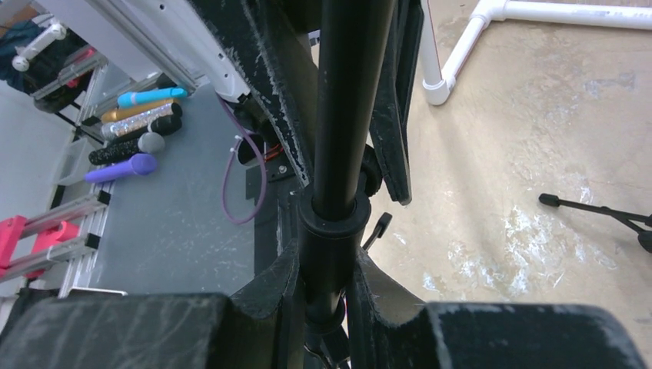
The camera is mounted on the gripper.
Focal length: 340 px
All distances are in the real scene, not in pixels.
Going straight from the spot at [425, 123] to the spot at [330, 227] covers 480 millimetres.
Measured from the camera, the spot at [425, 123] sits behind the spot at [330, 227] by 443 millimetres.
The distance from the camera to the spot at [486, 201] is 435 millimetres.
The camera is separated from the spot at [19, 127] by 2233 millimetres.
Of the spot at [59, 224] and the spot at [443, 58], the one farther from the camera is the spot at [59, 224].
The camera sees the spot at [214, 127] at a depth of 728 millimetres.
